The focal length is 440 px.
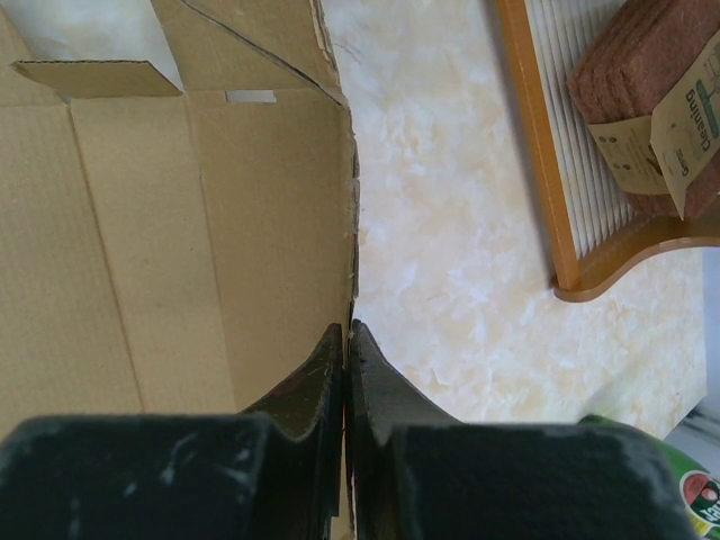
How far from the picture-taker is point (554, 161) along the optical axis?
330mm

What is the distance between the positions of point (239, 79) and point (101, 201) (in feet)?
0.268

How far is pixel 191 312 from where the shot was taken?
21.9cm

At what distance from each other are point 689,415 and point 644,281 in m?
0.291

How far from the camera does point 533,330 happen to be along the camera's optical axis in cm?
39.1

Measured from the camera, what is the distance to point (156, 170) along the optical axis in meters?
0.200

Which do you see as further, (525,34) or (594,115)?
(594,115)

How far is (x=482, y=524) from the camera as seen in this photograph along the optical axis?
2.9cm

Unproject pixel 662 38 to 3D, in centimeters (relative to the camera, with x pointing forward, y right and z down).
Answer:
(28.9, 20.1, -15.6)

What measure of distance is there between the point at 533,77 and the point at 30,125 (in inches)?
11.60

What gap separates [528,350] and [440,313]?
0.114 m

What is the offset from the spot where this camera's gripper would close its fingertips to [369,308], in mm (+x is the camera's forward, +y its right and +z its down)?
(152, 10, 4)

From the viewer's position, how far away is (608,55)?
0.304 meters

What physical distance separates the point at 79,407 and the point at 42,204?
0.326 ft

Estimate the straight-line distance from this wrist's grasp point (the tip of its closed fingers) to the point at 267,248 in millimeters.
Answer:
77

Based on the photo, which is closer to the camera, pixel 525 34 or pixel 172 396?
pixel 172 396

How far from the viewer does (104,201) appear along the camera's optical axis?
0.195 meters

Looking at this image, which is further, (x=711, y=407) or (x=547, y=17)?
(x=711, y=407)

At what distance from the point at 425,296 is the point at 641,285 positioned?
28.9cm

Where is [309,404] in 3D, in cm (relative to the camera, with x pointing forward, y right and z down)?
(8.2, -0.9, 2.4)

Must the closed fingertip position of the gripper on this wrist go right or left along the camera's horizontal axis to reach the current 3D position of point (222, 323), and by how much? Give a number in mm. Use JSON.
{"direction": "left", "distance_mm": 66}

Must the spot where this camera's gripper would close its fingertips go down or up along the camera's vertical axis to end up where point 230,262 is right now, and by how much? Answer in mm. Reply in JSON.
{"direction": "up", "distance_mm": 26}

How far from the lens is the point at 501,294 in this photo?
1.186 ft

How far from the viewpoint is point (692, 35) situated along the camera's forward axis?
0.982 ft

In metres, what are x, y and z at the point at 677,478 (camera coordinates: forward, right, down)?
(0.368, 0.269, 0.173)

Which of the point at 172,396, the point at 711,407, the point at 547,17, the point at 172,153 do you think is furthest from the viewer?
the point at 711,407

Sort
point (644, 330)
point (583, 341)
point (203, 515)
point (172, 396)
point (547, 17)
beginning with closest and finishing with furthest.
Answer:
point (203, 515) → point (172, 396) → point (547, 17) → point (583, 341) → point (644, 330)
